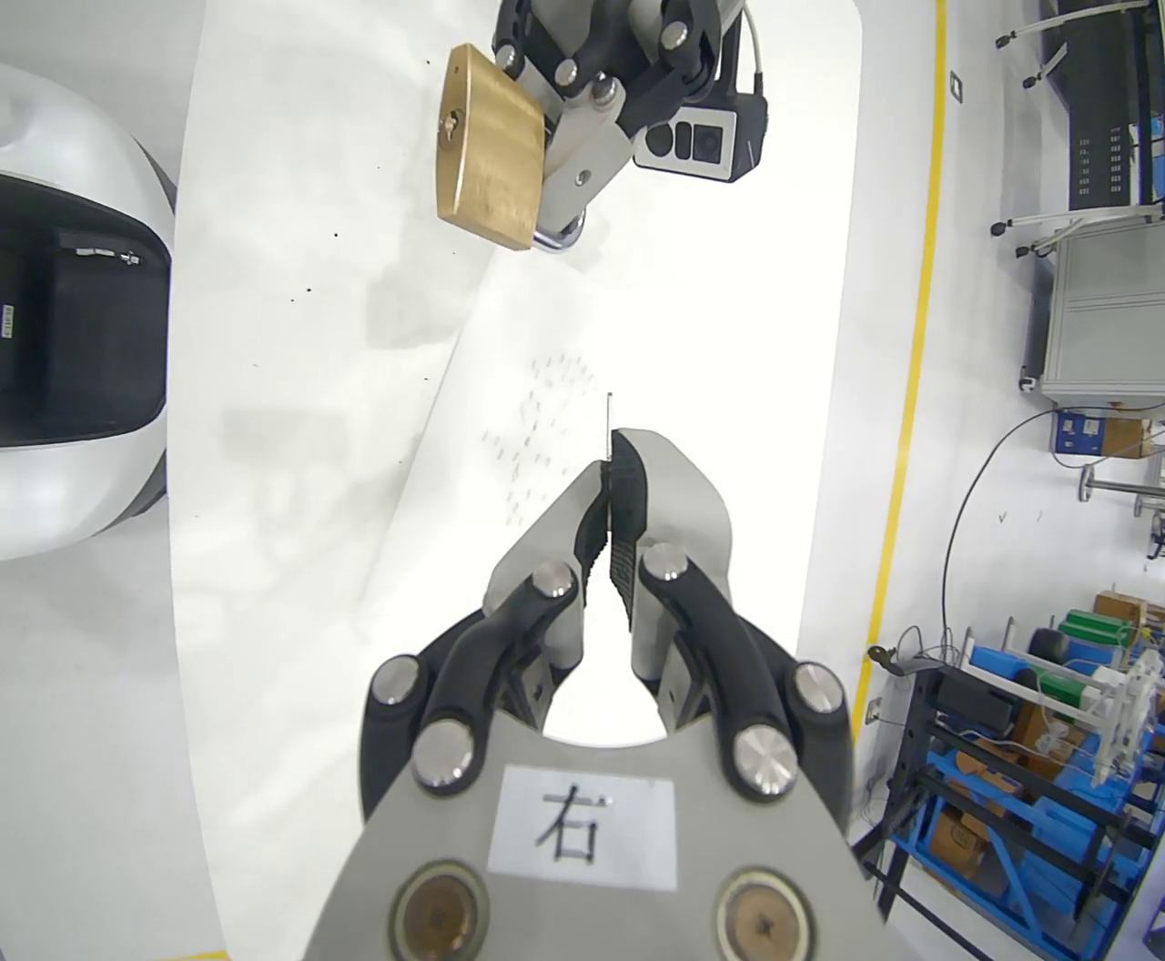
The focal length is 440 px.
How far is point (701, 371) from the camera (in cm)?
41.6
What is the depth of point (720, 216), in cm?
40.5
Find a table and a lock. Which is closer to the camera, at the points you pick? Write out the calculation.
Table: at (727, 363), depth ≈ 42.9 cm
Lock: at (488, 150), depth ≈ 11.2 cm
Depths: 11.2 < 42.9
Closer to the camera: lock
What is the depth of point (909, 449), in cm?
192.7
